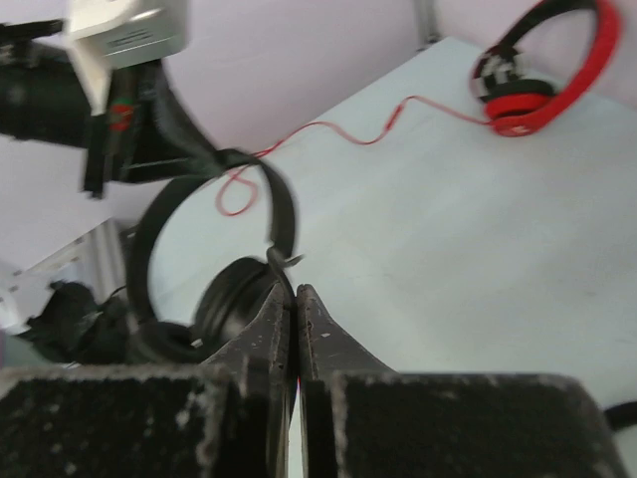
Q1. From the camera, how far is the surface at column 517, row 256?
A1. 50.1 cm

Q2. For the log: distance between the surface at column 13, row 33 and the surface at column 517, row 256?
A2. 49.8 cm

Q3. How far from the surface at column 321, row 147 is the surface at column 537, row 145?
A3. 32.4 cm

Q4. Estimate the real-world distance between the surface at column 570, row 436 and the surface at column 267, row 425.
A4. 3.0 cm

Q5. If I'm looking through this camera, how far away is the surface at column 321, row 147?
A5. 73.2 cm

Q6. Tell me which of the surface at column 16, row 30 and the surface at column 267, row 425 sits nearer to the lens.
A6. the surface at column 267, row 425

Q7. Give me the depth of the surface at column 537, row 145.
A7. 58.9 cm

